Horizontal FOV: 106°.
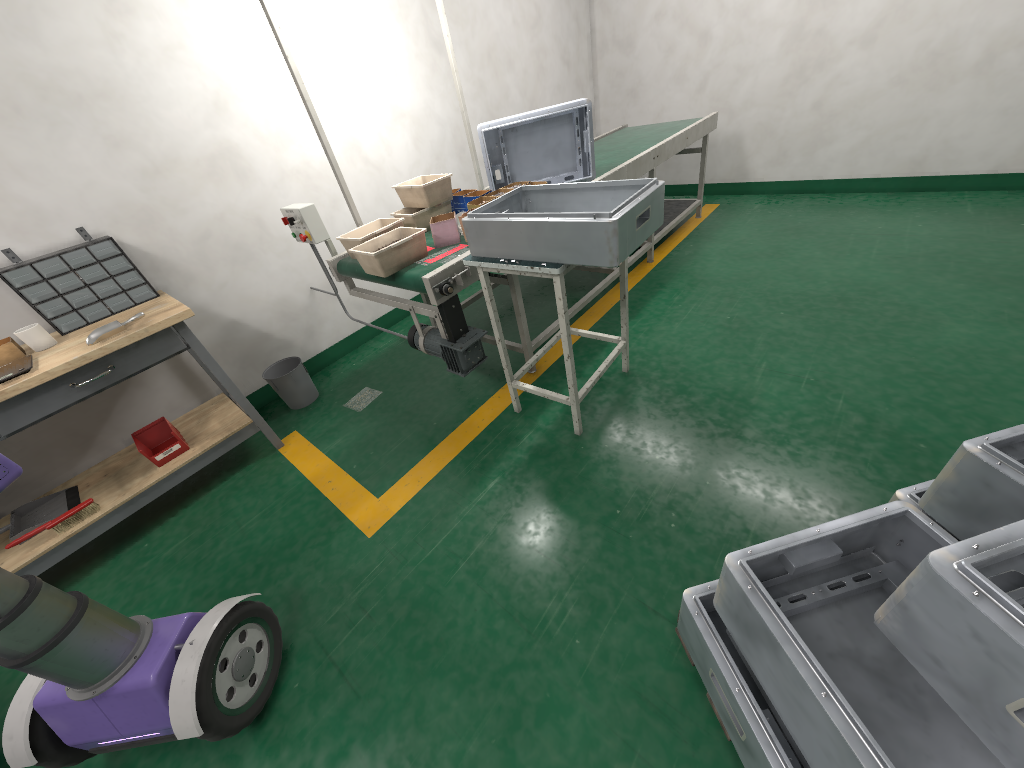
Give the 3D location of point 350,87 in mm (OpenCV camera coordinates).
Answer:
(-1043, -1916, 2480)

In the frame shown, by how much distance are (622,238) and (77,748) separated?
216.8 centimetres

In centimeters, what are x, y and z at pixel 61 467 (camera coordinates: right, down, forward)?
(-230.8, 42.8, 196.6)

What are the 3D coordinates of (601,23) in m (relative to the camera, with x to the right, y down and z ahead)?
(0.913, -3.677, 3.915)

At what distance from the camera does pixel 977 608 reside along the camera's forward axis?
1.559 feet

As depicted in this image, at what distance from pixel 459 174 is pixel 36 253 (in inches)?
102.21

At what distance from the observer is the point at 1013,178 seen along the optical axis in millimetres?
2863

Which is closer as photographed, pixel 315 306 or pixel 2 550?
pixel 2 550

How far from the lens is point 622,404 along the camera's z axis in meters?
1.941

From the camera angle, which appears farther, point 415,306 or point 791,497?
point 415,306

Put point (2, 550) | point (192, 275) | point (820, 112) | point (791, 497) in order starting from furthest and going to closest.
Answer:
point (820, 112) → point (192, 275) → point (2, 550) → point (791, 497)

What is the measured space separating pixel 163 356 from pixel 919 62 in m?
5.209

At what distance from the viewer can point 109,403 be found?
2.035 m

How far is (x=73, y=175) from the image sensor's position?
1738mm

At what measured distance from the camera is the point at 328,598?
1.446 m

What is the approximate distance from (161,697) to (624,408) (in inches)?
73.51

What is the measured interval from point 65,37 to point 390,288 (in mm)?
1862

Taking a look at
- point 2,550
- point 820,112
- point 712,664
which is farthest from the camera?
point 820,112

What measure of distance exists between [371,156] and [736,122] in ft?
11.238

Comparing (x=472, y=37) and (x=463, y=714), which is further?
(x=472, y=37)

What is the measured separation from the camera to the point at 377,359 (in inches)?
110.30

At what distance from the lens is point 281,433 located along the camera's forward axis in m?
2.324

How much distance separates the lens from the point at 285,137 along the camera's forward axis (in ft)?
7.523
